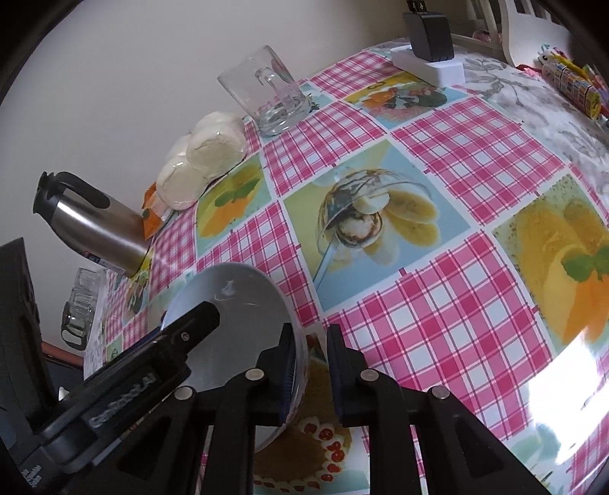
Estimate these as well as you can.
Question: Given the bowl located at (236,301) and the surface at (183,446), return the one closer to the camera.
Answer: The surface at (183,446) is the nearer one.

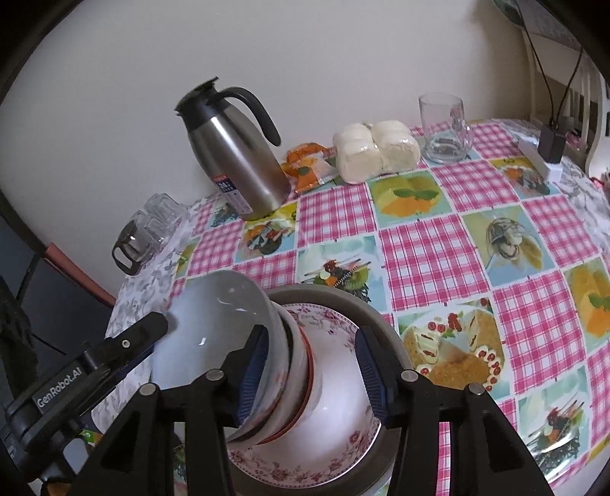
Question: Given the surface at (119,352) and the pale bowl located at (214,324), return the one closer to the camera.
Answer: The surface at (119,352) is the nearer one.

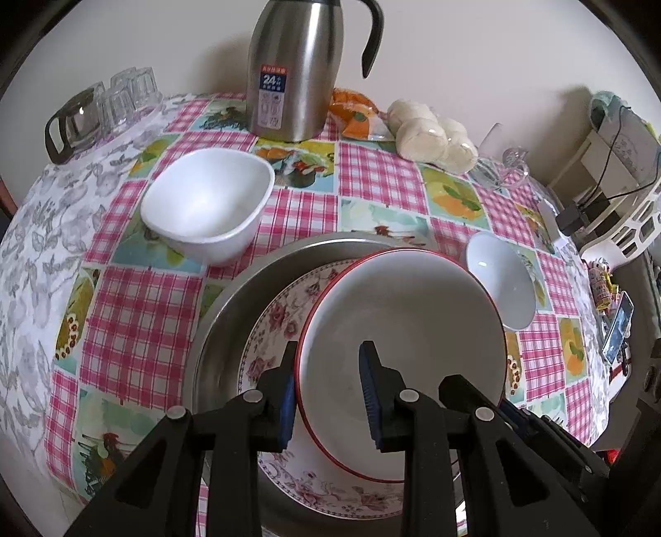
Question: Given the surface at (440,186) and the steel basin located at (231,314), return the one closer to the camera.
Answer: The steel basin located at (231,314) is the nearer one.

